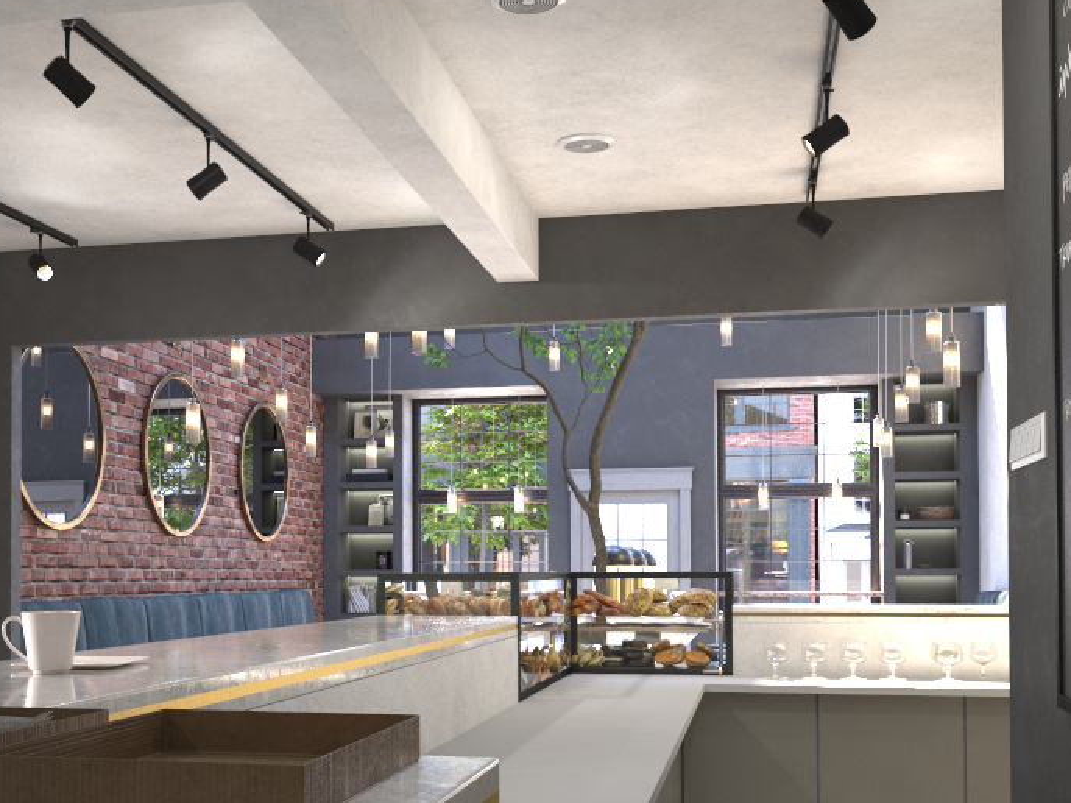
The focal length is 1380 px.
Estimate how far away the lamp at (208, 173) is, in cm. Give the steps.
Opposite edges: (211, 138), (189, 189)
Real size: about 21.1 cm
Size in pixels = sqrt((211 - 189)^2 + (189 - 138)^2) = 56 px
Distance = focal length * real size / size in pixels = 1380 * 21.1 / 56 = 520.0 cm
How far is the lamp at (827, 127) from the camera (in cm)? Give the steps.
Opposite edges: (804, 145), (841, 116)
Real size: about 16.0 cm
Size in pixels = sqrt((841 - 804)^2 + (145 - 116)^2) = 47 px
Distance = focal length * real size / size in pixels = 1380 * 16.0 / 47 = 469.8 cm
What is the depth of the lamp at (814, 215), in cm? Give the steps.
Opposite edges: (807, 185), (830, 229)
Real size: about 21.3 cm
Size in pixels = sqrt((830 - 807)^2 + (229 - 185)^2) = 50 px
Distance = focal length * real size / size in pixels = 1380 * 21.3 / 50 = 587.9 cm
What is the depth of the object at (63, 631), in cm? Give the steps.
Opposite edges: (15, 655), (142, 656)
Real size: about 20.8 cm
Size in pixels = sqrt((142 - 15)^2 + (656 - 655)^2) = 127 px
Distance = focal length * real size / size in pixels = 1380 * 20.8 / 127 = 226.0 cm
